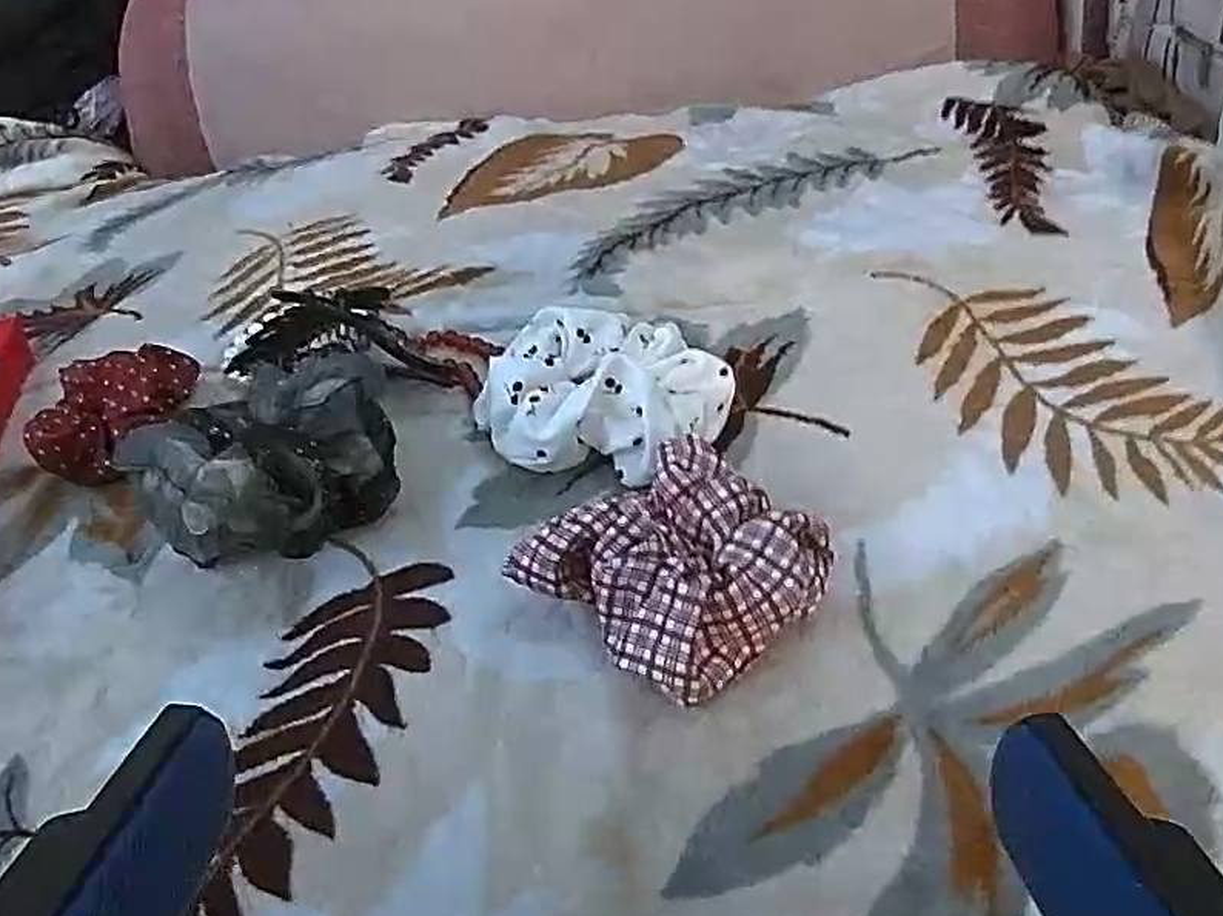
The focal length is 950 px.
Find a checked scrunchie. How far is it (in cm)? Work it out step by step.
Pixel: (675, 562)
Edge pixels: (603, 498), (775, 641)
Apparent size = √((775 - 603)² + (641 - 498)²) = 224 px
True size ≈ 6.3 cm
Distance = focal length · true size / apparent size = 950 · 6.3 / 224 = 26.7 cm
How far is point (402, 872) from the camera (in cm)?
21.7
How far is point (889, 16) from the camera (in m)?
0.652
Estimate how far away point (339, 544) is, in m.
0.324
